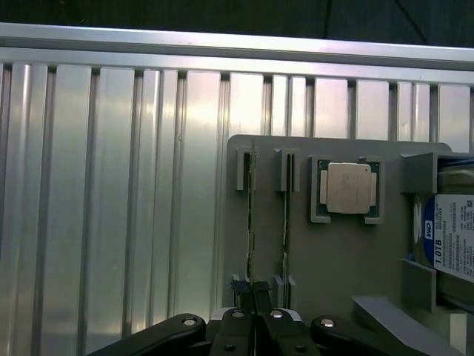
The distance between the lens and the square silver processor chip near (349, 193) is 24.8 centimeters.
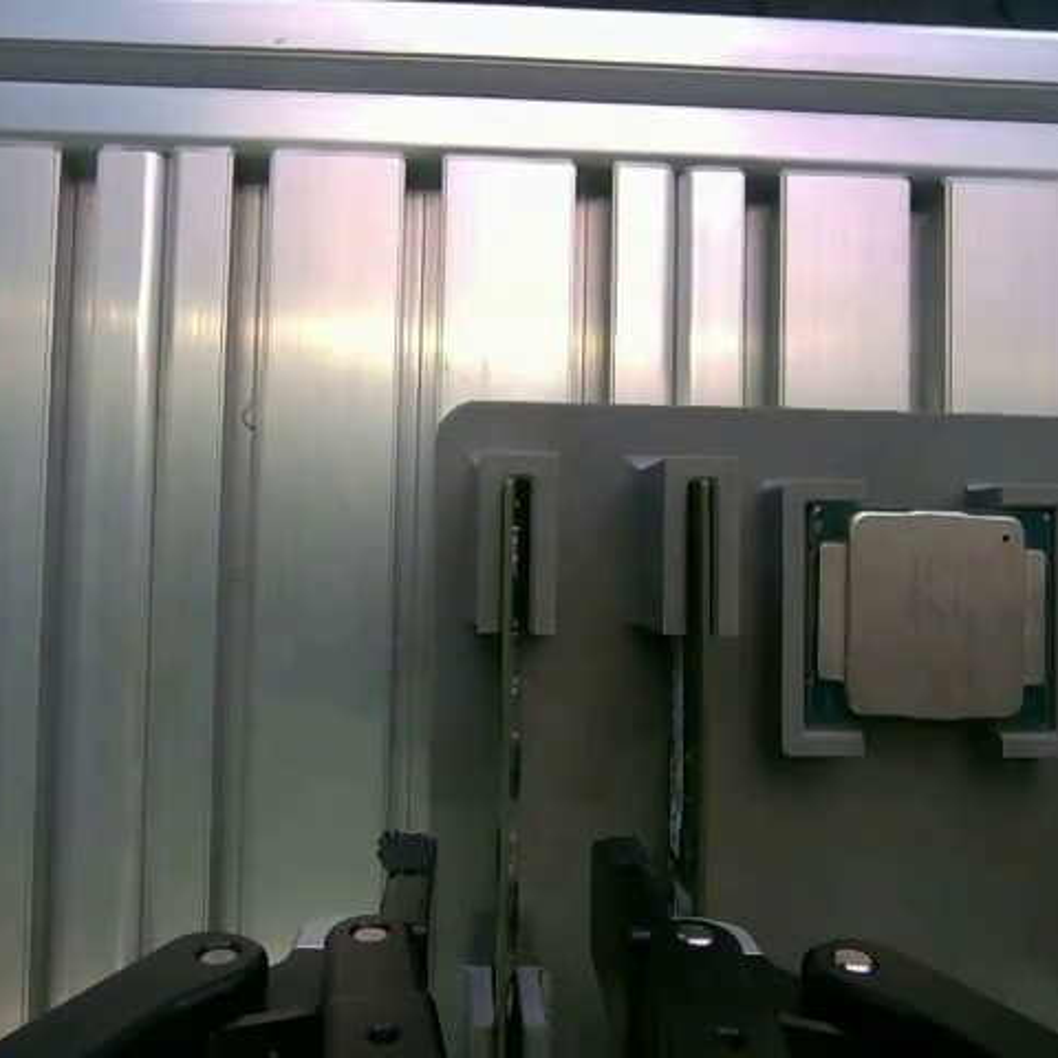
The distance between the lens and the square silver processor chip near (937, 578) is 18.0 centimeters.
